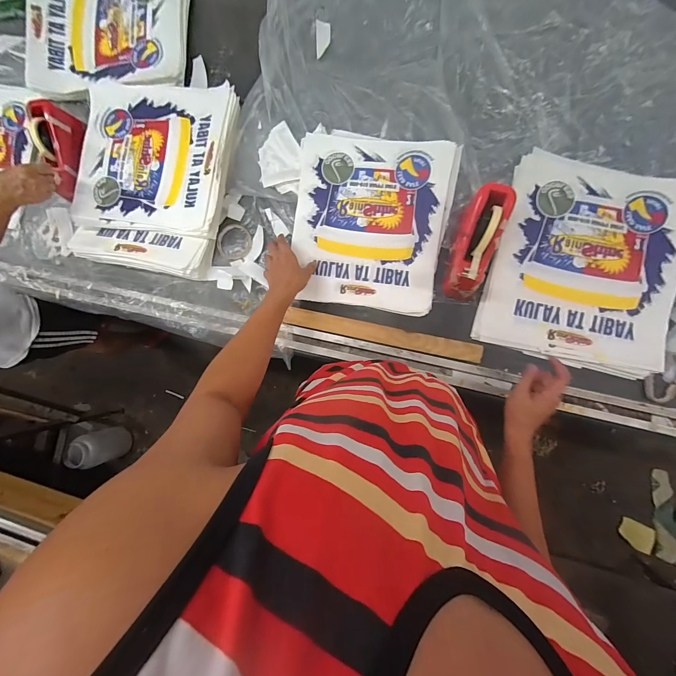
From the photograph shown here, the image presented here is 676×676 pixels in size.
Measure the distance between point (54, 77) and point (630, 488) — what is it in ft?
7.645

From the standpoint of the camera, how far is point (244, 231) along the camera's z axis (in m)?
0.730

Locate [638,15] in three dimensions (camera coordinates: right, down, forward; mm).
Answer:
(644, -692, 647)

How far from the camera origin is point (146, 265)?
69.9 centimetres

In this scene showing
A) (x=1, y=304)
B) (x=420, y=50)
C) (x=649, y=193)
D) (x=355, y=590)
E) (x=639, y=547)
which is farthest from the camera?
(x=639, y=547)

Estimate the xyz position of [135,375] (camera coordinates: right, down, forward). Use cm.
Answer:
(-105.2, 19.7, 156.9)

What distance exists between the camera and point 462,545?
0.209 m

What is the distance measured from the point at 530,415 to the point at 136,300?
87.8 cm

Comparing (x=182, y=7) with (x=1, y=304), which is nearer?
(x=182, y=7)

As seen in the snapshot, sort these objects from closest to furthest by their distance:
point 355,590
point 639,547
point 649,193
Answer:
point 355,590 < point 649,193 < point 639,547

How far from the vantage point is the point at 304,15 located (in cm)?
72.2

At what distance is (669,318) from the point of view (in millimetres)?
580

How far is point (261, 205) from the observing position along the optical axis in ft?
2.358

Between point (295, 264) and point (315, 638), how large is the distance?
55.7cm

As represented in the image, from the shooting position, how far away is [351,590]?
14.4cm

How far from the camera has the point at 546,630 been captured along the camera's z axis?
0.189m

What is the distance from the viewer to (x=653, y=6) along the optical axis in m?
0.640

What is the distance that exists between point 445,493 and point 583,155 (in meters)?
0.759

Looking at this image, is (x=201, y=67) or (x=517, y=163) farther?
(x=201, y=67)

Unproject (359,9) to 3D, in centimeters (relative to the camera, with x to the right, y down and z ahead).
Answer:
(5.1, -79.3, 72.8)

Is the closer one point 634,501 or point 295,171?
point 295,171

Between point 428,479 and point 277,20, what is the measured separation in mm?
1014

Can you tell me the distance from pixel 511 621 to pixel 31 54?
1.349 metres
